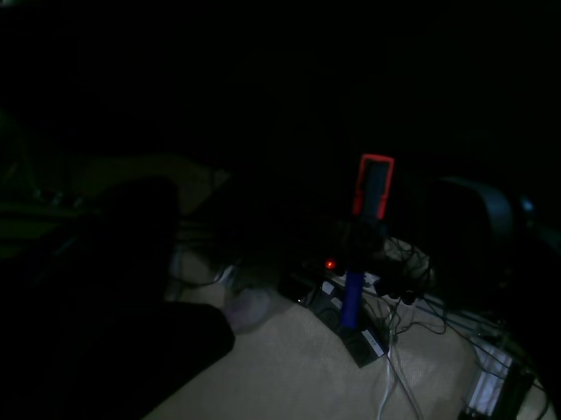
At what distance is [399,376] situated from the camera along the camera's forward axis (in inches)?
37.09

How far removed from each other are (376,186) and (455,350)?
0.907 meters

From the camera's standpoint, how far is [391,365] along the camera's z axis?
951mm

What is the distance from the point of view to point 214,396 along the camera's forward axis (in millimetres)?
1107

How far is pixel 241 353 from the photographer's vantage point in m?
1.101

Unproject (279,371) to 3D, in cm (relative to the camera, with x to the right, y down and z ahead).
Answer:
(-0.3, 53.8, 105.3)

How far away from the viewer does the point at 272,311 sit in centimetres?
108.8

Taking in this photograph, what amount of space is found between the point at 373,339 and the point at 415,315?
0.149 meters

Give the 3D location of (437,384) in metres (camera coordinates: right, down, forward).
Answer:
(0.475, 0.527, 0.908)

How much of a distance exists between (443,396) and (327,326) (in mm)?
395

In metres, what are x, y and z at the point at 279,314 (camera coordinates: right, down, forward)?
(-0.002, 0.357, 1.080)

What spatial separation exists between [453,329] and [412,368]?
0.573 feet

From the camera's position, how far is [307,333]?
3.418 ft

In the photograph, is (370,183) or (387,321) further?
(387,321)

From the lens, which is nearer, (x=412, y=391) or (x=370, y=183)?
(x=370, y=183)

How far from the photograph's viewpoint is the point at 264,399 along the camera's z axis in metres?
1.054

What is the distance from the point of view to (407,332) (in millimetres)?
953

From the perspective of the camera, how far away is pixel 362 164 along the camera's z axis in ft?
0.908

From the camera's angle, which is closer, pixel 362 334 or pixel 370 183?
pixel 370 183

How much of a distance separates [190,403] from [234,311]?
358mm

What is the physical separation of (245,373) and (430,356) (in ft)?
2.000
